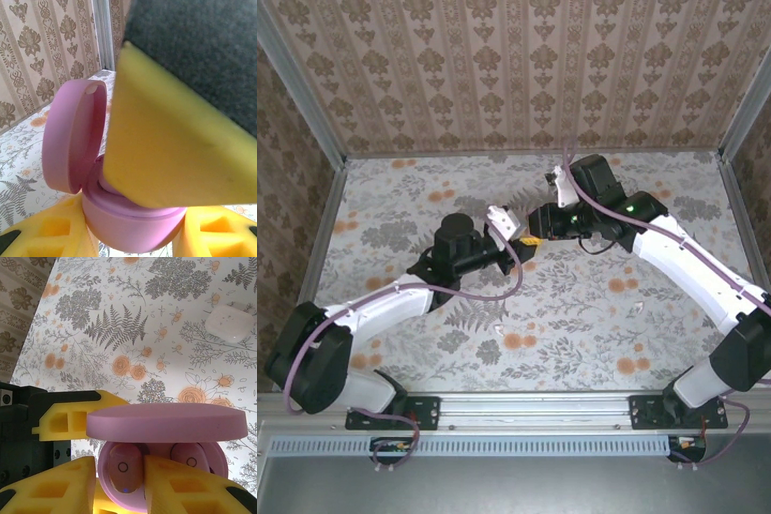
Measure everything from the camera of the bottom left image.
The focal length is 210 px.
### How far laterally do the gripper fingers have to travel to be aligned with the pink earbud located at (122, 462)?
Close to 0.1 cm to the right.

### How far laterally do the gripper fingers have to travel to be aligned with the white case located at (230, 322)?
Close to 15.9 cm to the right.

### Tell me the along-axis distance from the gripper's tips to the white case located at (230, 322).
The white case located at (230, 322): 22.7 cm.

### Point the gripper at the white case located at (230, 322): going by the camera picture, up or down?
Up, in its own frame.

